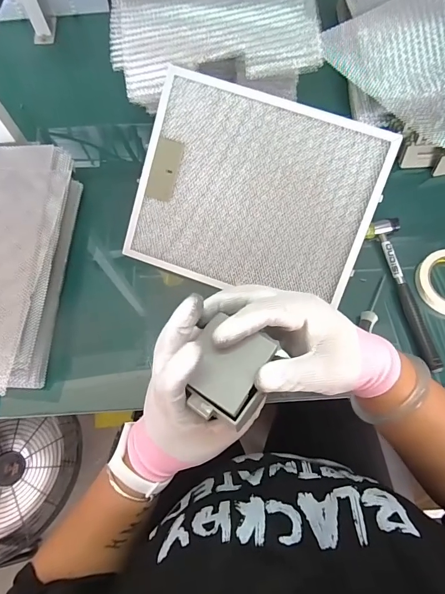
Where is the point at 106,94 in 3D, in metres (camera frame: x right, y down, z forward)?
(-0.279, -0.487, 0.865)

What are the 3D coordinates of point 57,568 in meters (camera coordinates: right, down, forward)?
(-0.154, 0.253, 0.334)

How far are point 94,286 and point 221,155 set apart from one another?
66.6 centimetres

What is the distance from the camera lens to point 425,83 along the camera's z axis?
22.50 inches

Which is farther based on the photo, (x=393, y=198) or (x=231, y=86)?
(x=393, y=198)

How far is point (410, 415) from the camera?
1.038 feet

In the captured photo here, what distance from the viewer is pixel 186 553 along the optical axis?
25.5 centimetres

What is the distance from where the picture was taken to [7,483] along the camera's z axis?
2.899 ft

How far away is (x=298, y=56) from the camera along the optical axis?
19.18 inches

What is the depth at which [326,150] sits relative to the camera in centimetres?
50.1

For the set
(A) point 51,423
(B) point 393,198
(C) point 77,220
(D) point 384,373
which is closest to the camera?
(D) point 384,373

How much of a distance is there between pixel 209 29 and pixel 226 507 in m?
0.59

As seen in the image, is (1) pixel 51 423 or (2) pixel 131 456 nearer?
(2) pixel 131 456

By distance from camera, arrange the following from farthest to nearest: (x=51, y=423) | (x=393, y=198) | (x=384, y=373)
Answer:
(x=51, y=423) > (x=393, y=198) > (x=384, y=373)

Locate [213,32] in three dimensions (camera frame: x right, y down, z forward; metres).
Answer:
(-0.013, -0.375, 0.510)

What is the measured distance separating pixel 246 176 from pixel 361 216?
174mm

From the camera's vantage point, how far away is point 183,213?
1.789ft

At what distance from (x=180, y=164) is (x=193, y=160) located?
0.02m

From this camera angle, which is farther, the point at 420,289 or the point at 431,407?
the point at 420,289

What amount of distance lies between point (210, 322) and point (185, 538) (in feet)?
0.53

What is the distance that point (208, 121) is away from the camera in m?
0.52

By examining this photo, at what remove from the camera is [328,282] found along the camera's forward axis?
0.52 meters

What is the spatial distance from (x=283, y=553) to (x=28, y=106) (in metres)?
0.94
